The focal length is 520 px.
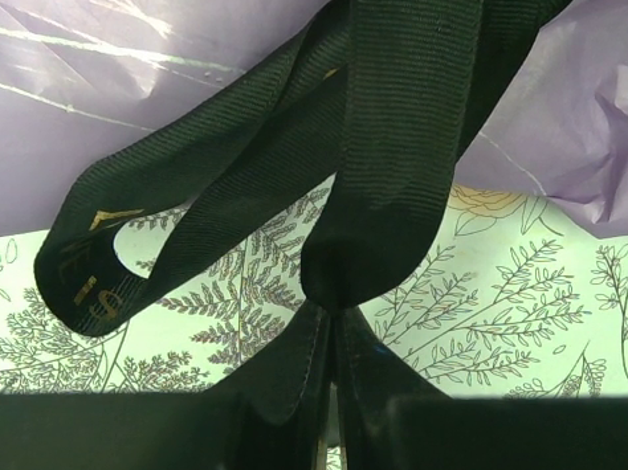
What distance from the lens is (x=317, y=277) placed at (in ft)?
0.369

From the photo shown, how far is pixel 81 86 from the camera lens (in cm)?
9.3

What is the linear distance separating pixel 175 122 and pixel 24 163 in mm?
28

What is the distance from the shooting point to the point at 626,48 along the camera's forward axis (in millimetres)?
133

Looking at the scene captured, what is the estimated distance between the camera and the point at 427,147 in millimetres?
93

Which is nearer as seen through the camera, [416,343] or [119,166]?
[119,166]

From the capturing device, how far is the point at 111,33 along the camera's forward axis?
92 millimetres

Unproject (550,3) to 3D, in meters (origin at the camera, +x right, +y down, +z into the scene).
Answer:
(0.047, -0.046, 0.100)

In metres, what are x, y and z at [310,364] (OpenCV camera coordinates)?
(-0.001, 0.023, 0.091)

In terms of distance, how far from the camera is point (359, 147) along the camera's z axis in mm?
93

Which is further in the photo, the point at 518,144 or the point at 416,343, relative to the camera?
the point at 416,343

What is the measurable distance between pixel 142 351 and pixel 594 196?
18.5 cm

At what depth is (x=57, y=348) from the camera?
22.9 centimetres

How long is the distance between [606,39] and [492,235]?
0.260ft

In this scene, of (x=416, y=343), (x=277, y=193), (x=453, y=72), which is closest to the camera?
(x=453, y=72)

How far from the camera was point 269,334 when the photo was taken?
21.5 cm

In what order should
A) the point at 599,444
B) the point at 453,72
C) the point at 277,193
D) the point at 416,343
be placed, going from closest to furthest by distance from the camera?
the point at 599,444 < the point at 453,72 < the point at 277,193 < the point at 416,343

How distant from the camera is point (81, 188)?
0.102 metres

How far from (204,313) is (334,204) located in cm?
13.3

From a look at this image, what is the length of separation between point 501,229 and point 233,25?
133 mm

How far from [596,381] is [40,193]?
0.210 metres

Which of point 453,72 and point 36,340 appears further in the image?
point 36,340

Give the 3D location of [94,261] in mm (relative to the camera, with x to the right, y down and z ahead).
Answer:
(-55, 7, 133)
